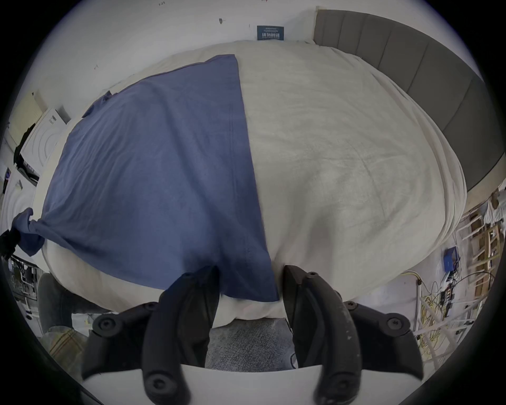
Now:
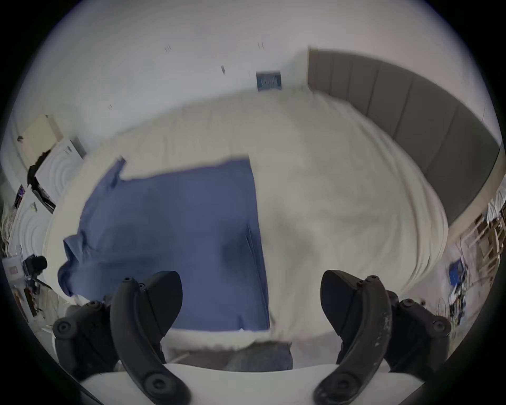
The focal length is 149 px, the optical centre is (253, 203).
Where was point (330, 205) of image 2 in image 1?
[351, 125]
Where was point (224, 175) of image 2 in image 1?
[207, 88]
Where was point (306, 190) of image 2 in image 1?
[317, 104]
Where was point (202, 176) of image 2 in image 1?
[180, 92]
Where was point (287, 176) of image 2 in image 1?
[291, 90]
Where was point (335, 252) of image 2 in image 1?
[368, 180]
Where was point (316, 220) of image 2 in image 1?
[334, 134]
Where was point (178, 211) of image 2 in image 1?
[140, 129]
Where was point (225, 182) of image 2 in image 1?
[207, 93]
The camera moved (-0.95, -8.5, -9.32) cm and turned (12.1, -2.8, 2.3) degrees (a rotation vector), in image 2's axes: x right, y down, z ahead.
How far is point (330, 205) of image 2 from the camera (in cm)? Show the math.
Same point in image 1: (351, 125)
Lens distortion: too large to triangulate
Depth by eye ≈ 26.9 cm
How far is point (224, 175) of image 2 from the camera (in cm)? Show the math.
Same point in image 1: (207, 88)
Lens distortion: too large to triangulate
Depth by eye ≈ 33.5 cm
